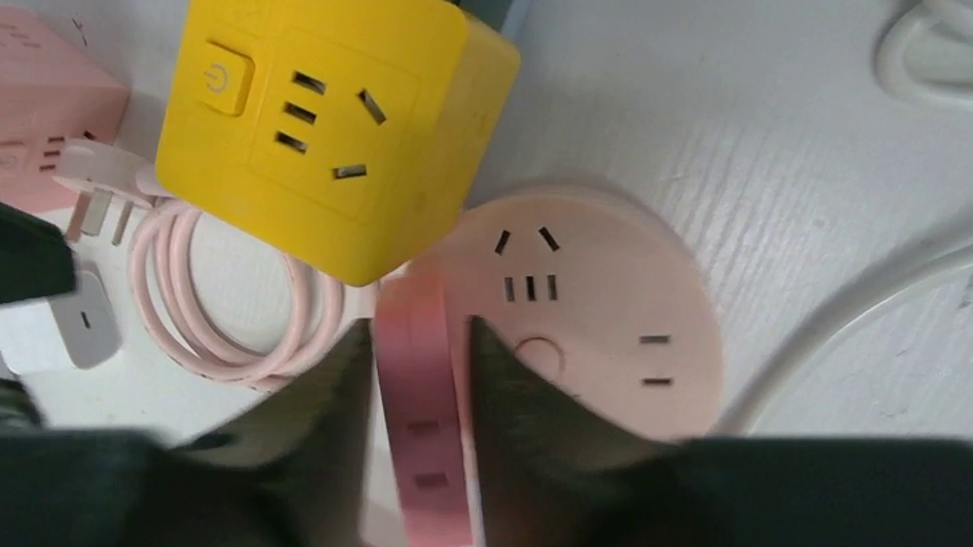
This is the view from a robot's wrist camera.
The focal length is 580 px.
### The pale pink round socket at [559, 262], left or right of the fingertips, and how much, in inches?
right by 1.6 inches

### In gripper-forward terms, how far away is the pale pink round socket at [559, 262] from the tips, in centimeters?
roughly 2.2 centimeters

